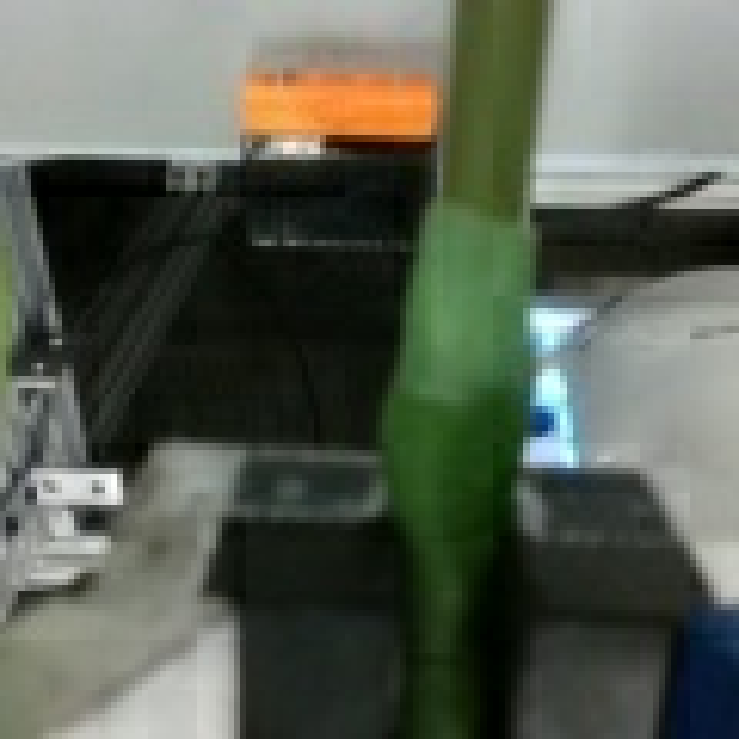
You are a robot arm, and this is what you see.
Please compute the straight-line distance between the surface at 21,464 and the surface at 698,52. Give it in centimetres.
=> 39.6 cm
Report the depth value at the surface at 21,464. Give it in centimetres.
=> 50.6 cm
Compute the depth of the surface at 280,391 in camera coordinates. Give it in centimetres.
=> 137.8 cm
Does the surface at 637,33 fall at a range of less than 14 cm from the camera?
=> nope
